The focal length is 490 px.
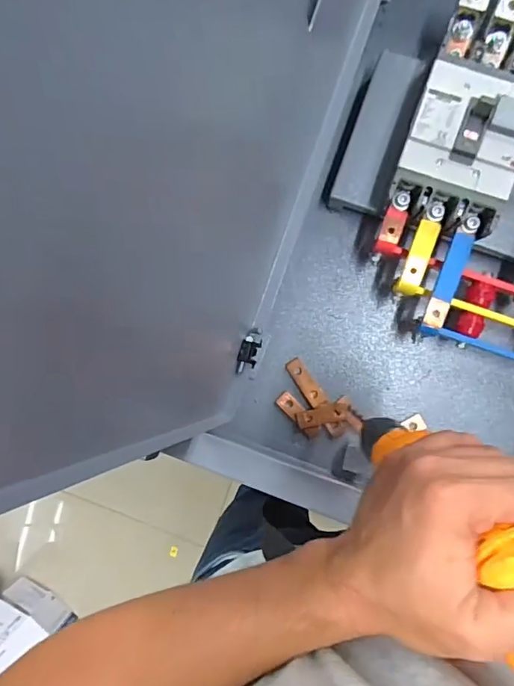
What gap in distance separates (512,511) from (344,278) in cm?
37.6

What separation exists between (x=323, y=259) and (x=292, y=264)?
0.121 feet

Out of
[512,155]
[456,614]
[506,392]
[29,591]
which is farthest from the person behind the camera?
[29,591]

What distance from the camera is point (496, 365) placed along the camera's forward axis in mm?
561

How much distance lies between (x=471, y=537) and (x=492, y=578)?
1.8 centimetres

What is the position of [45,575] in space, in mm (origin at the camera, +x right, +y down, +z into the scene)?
(-593, 652, 1375)

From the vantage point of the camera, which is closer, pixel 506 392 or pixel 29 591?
pixel 506 392

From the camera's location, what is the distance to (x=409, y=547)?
233 mm

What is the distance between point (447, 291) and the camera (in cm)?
48.7

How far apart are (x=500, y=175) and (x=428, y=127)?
0.08 meters

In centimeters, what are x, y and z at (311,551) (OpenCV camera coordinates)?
(3.1, 11.9, 28.0)

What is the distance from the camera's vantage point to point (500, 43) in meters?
0.47

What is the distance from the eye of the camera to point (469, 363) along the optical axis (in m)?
0.56

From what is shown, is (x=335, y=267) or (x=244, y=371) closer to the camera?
(x=244, y=371)

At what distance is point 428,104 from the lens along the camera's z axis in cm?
44.7

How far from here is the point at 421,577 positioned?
0.736 ft

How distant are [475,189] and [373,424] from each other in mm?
236

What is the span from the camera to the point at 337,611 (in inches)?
9.74

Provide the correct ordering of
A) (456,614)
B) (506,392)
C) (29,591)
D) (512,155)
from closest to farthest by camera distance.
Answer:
(456,614) < (512,155) < (506,392) < (29,591)

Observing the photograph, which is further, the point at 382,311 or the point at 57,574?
the point at 57,574

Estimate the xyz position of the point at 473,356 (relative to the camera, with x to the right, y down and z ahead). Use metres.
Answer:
(0.248, 0.016, 0.563)

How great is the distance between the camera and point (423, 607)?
223 millimetres

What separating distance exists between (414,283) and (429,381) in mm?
135
